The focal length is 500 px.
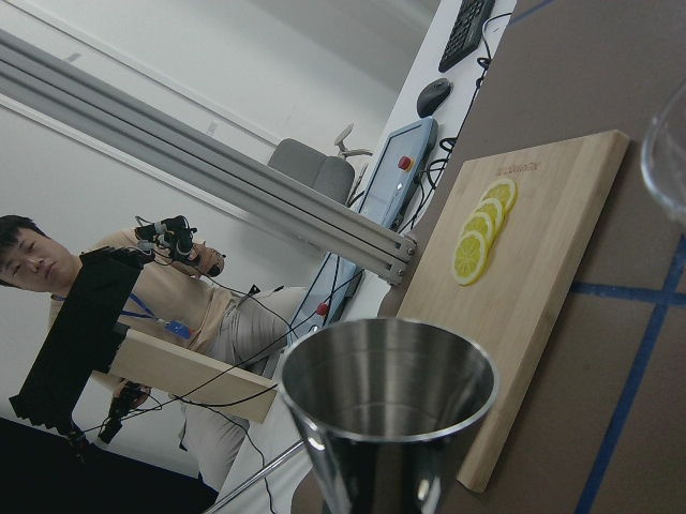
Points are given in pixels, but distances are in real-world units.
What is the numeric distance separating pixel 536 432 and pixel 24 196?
7.982 feet

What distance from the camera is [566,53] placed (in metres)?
0.574

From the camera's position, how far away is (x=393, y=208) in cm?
104.3

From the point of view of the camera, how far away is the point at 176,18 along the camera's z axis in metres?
2.429

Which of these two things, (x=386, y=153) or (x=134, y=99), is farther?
(x=386, y=153)

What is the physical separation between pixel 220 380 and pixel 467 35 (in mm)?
1007

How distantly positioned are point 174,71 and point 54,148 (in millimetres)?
662

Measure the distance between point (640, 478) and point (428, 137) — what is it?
846 mm

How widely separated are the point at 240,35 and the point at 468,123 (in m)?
2.172

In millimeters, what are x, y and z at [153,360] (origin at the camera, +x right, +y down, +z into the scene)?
(-453, 241, 1191)

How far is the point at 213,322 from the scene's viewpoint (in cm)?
167.8

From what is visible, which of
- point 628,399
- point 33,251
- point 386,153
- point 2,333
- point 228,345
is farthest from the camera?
point 2,333

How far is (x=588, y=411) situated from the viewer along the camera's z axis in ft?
1.160

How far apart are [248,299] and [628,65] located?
131.8cm

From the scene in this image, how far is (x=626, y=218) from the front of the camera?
0.397 meters

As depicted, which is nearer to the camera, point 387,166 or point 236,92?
point 387,166

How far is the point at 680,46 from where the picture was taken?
423 millimetres

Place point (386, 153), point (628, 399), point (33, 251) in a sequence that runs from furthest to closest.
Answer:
point (33, 251)
point (386, 153)
point (628, 399)

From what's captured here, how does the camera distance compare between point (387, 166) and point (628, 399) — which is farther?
point (387, 166)

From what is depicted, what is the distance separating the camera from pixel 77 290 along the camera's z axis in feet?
3.669

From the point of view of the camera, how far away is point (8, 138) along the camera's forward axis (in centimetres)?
217.3

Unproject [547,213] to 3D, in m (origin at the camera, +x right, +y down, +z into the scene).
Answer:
(0.188, -0.043, 0.460)

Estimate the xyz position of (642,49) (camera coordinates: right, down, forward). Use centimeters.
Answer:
(27.9, -19.6, 46.2)
